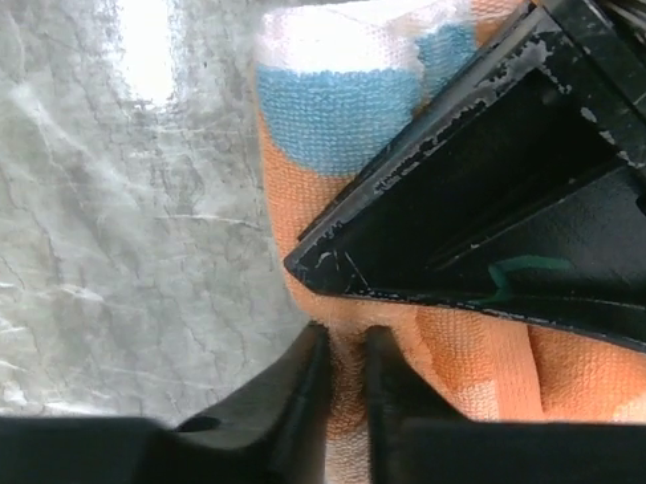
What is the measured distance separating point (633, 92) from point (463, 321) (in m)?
0.072

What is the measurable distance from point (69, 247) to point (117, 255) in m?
0.013

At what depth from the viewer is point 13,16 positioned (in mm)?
137

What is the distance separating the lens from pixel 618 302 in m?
0.103

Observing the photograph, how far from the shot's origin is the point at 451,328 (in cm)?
12.9

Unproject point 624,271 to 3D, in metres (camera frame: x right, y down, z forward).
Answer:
(0.060, 0.006, 0.099)

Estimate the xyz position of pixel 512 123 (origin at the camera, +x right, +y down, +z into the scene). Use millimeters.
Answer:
(33, -21, 90)

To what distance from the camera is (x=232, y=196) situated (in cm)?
14.8

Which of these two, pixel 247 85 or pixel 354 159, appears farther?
pixel 247 85

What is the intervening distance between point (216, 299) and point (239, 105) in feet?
0.180

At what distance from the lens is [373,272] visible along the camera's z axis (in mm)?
117

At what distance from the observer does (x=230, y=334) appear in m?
0.156

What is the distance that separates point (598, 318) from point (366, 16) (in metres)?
0.082

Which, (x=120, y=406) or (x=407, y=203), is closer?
(x=407, y=203)

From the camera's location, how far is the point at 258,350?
0.518 feet

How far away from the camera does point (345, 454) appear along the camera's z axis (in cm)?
14.0

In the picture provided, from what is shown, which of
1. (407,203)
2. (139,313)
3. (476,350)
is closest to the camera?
(407,203)

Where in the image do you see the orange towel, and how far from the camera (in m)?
[569,374], 0.129 m
